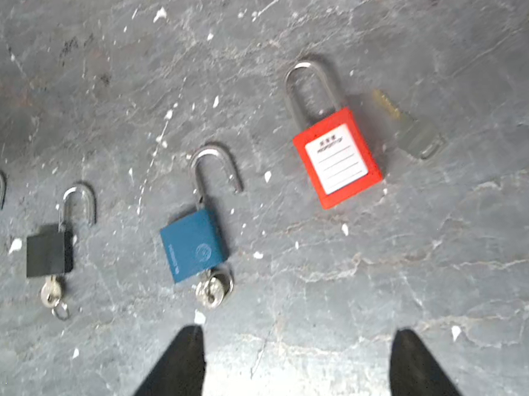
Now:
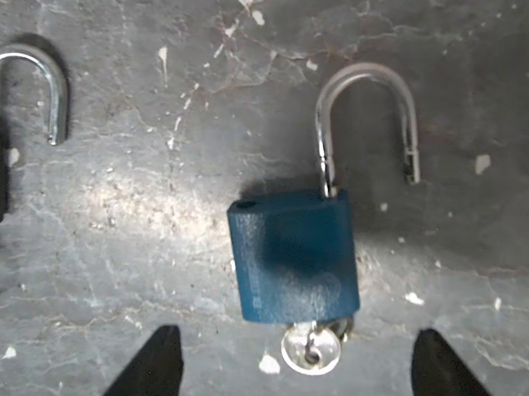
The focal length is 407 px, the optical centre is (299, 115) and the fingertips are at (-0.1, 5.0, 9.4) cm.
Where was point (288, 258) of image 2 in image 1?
[185, 242]
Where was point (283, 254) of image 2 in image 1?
[183, 241]
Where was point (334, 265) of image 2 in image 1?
[206, 239]
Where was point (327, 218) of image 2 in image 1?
[200, 218]
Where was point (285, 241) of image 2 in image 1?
[183, 234]
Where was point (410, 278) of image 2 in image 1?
[253, 244]
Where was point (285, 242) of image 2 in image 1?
[183, 235]
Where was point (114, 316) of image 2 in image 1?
[123, 313]
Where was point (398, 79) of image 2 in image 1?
[221, 150]
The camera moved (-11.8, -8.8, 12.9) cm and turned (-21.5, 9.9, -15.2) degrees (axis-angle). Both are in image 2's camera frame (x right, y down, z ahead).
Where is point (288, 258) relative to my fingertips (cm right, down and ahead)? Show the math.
Match in image 1: (185, 242)
Lens distortion: small
With the camera's turn undone = (185, 242) rotated by (21.5, -9.9, 15.2) degrees = (99, 45)
Disparity in y = 45 - 258 = -213 px
Pixels from centre = 45 - 115 = -70 px
Depth = (focal length * move down - pixels from centre * move ahead) / disparity = (407 * (-8.8) - (-70) * 12.9) / (-213) = (-3581.6 - (-903)) / (-213) = -2678.6 / (-213) = 12.6 cm
Right of the camera: about -0.3 cm
Down from the camera: about 4.1 cm
From the fingertips = (right, down, depth) - fingertips = (-0.3, 4.1, 12.6) - (-0.1, 5.0, 9.4) = (-0.2, -0.9, 3.2) cm
Would closing now pinch that exact spot? no
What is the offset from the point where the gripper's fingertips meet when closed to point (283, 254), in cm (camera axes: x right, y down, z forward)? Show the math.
Match in image 1: (183, 241)
Lens distortion: small
With the camera's turn undone = (183, 241) rotated by (21.5, -9.9, 15.2) degrees = (97, 43)
Disparity in y = 43 - 254 = -211 px
Pixels from centre = 43 - 115 = -72 px
Depth = (focal length * move down - pixels from centre * move ahead) / disparity = (407 * (-8.8) - (-72) * 12.9) / (-211) = (-3581.6 - (-928.8)) / (-211) = -2652.8 / (-211) = 12.6 cm
Right of the camera: about -0.5 cm
Down from the camera: about 4.0 cm
From the fingertips = (right, down, depth) - fingertips = (-0.5, 4.0, 12.6) - (-0.1, 5.0, 9.4) = (-0.4, -1.0, 3.2) cm
Would closing now pinch that exact spot? no
